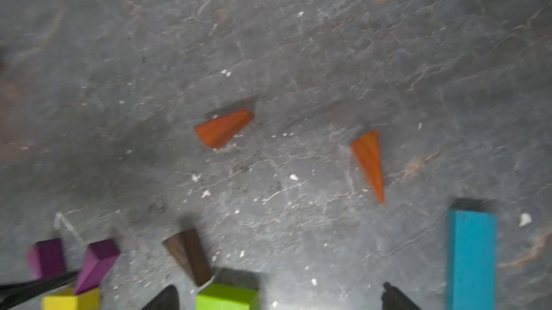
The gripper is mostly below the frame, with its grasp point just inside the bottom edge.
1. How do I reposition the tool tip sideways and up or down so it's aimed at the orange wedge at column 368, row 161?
Right by 7.5 cm and up by 0.2 cm.
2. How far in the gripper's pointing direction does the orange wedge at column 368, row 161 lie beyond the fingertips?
Around 12.3 cm.
